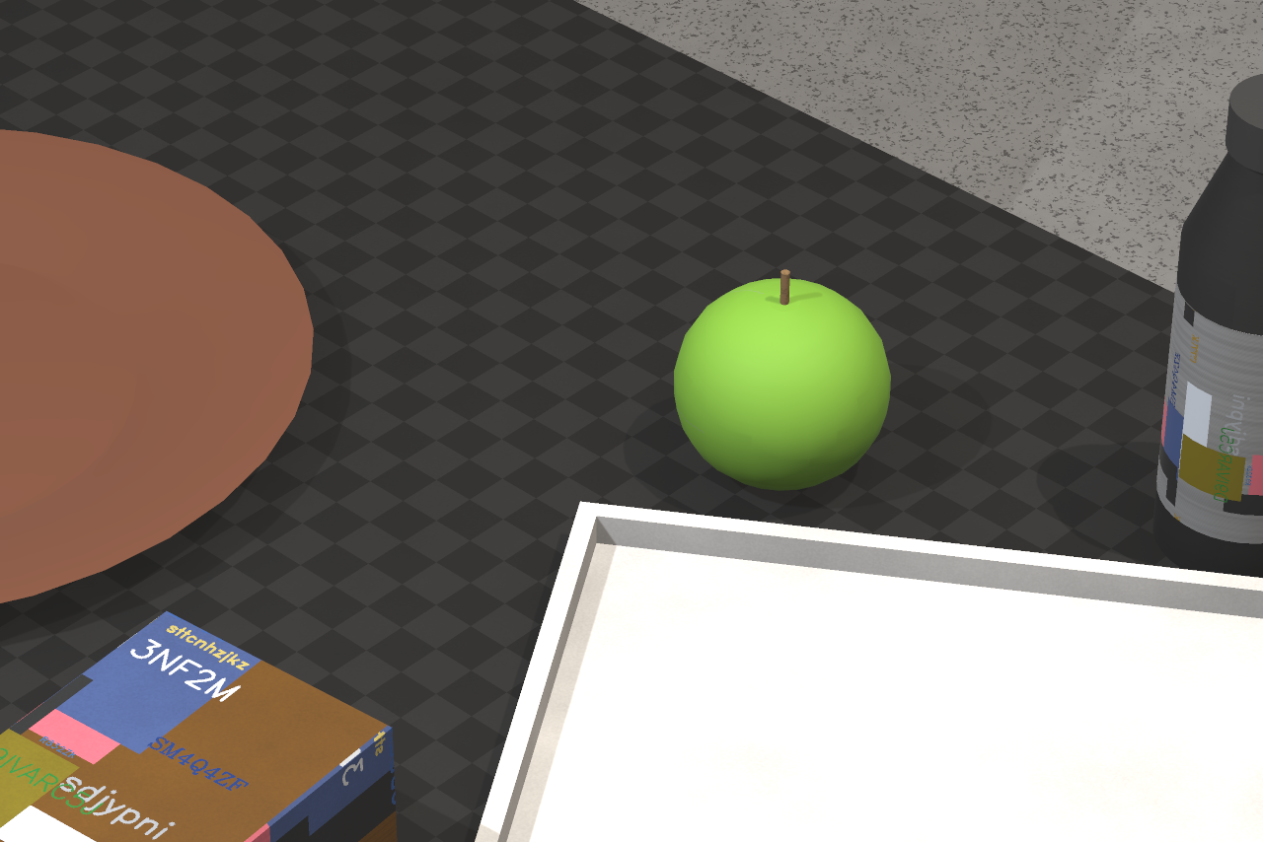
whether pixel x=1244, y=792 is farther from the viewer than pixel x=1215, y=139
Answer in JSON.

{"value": false}

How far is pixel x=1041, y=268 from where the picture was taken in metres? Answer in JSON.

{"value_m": 1.27}

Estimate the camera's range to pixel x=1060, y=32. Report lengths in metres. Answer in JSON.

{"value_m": 3.15}

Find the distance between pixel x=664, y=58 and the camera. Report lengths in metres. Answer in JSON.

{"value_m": 1.37}

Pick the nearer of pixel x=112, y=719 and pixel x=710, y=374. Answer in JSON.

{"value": "pixel x=112, y=719"}

